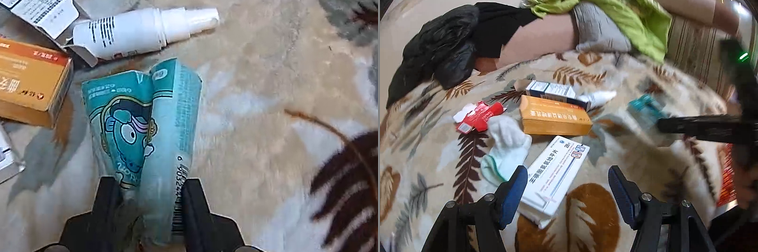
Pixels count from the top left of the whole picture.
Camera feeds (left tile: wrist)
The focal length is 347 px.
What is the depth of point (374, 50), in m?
0.183
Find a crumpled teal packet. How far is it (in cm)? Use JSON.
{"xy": [147, 115], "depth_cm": 13.2}
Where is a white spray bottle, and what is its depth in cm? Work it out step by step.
Location: (142, 30)
Edge pixels: (68, 48), (218, 13)
Size in pixels = sqrt((218 - 68)^2 + (48 - 13)^2) = 154 px
Actual size: about 10.3 cm
Depth = focal length * actual size / size in pixels = 347 * 10.3 / 154 = 23.2 cm
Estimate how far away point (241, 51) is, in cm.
21.5
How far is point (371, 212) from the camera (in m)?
0.132
